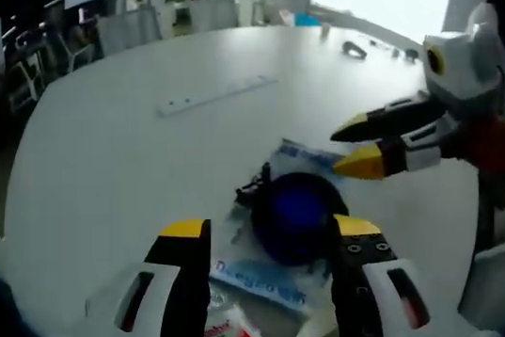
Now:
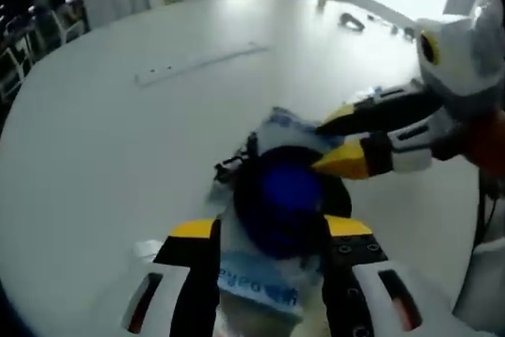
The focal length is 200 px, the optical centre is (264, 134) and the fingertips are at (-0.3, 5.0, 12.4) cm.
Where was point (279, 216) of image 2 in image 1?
[289, 230]
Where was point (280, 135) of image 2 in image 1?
[290, 163]
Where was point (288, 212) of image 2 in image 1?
[297, 227]
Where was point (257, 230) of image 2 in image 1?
[270, 242]
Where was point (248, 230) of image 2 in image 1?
[264, 242]
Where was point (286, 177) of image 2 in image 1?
[295, 199]
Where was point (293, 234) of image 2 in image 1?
[302, 245]
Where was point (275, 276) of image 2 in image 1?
[286, 280]
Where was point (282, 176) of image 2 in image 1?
[292, 198]
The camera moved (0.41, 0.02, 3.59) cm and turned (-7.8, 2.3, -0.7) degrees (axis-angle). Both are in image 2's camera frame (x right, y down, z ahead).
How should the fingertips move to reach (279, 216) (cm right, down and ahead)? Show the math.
Same point in image 1: (289, 230)
Lens distortion: too large to triangulate
Estimated depth: about 16.3 cm
Right of the camera: about 1.3 cm
Down from the camera: about 7.0 cm
Offset = (right, down, depth) - fingertips = (1.3, 7.0, 16.3) - (-0.3, 5.0, 12.4) = (1.6, 2.0, 3.9) cm
Would closing now pinch that exact spot? no
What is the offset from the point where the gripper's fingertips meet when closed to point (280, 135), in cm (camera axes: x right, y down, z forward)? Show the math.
Same point in image 1: (290, 163)
Lens distortion: small
Without the rotation = (290, 163) rotated by (7.8, -2.3, 0.7) degrees = (281, 136)
Shift in x = 281 - 280 = 1 px, too small to triangulate
Estimated depth: about 23.0 cm
Right of the camera = (x - centre x) * depth / focal length = (280 - 264) * 23.0 / 200 = 1.8 cm
Down from the camera = (y - centre y) * depth / focal length = (135 - 134) * 23.0 / 200 = 0.1 cm
Offset = (right, down, depth) - fingertips = (1.8, 0.1, 23.0) - (-0.3, 5.0, 12.4) = (2.1, -4.9, 10.6) cm
Would closing now pinch that exact spot? no
